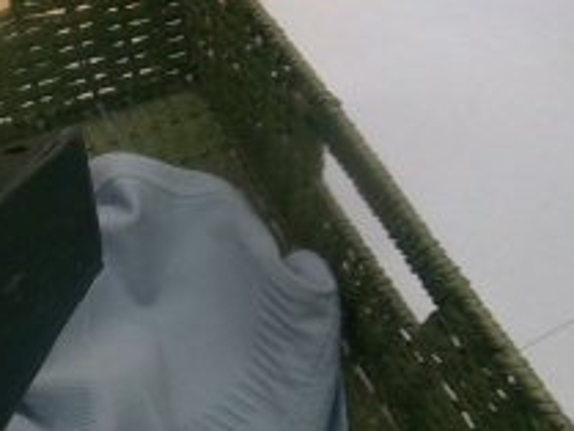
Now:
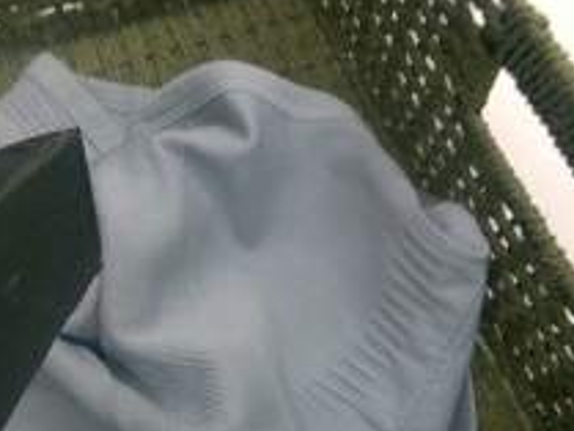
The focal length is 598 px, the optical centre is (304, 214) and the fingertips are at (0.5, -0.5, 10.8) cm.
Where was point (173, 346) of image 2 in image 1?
[61, 380]
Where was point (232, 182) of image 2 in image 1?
[121, 249]
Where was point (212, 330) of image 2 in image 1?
[98, 367]
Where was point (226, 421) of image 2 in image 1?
out of view
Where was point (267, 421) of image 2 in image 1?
out of view
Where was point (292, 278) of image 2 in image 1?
[183, 328]
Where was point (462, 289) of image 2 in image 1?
[317, 321]
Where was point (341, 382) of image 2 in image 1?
[229, 415]
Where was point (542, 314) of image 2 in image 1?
[389, 337]
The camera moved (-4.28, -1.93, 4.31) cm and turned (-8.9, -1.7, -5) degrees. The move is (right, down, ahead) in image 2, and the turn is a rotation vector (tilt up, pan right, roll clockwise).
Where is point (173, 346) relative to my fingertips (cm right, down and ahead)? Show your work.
Match in image 1: (61, 380)
Lens distortion: small
With the camera's turn undone = (61, 380) rotated by (8.9, 1.7, 5) degrees = (79, 262)
Disparity in x = 79 - 173 = -94 px
Pixels from centre = 79 - 304 = -225 px
Depth = (focal length * move right - pixels from centre * move ahead) / disparity = (598 * (-4.28) - (-225) * 4.31) / (-94) = (-2559.44 - (-969.75)) / (-94) = -1589.69 / (-94) = 16.9 cm
Right of the camera = (x - centre x) * depth / focal length = (173 - 304) * 16.9 / 598 = -3.7 cm
Down from the camera = (y - centre y) * depth / focal length = (346 - 214) * 16.9 / 598 = 3.7 cm
From the fingertips = (right, down, depth) - fingertips = (-3.7, 3.7, 16.9) - (0.5, -0.5, 10.8) = (-4.2, 4.2, 6.1) cm
Between the fingers? no
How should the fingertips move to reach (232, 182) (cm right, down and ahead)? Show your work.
Match in image 1: (121, 249)
Lens distortion: small
With the camera's turn undone = (121, 249) rotated by (8.9, 1.7, 5) degrees = (141, 141)
Disparity in x = 141 - 232 = -91 px
Pixels from centre = 141 - 304 = -163 px
Depth = (focal length * move right - pixels from centre * move ahead) / disparity = (598 * (-4.28) - (-163) * 4.31) / (-91) = (-2559.44 - (-702.53)) / (-91) = -1856.91 / (-91) = 20.4 cm
Right of the camera = (x - centre x) * depth / focal length = (232 - 304) * 20.4 / 598 = -2.5 cm
Down from the camera = (y - centre y) * depth / focal length = (182 - 214) * 20.4 / 598 = -1.1 cm
From the fingertips = (right, down, depth) - fingertips = (-2.5, -1.1, 20.4) - (0.5, -0.5, 10.8) = (-3.0, -0.6, 9.6) cm
Between the fingers? no
